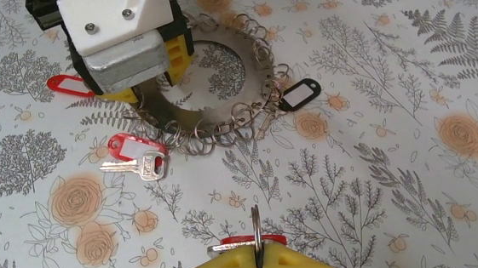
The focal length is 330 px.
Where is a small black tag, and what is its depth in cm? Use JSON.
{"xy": [305, 91], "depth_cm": 31.8}
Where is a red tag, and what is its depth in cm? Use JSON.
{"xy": [125, 146], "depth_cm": 27.8}
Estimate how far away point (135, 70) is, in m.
0.18
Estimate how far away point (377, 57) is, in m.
0.35
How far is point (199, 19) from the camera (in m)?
0.36
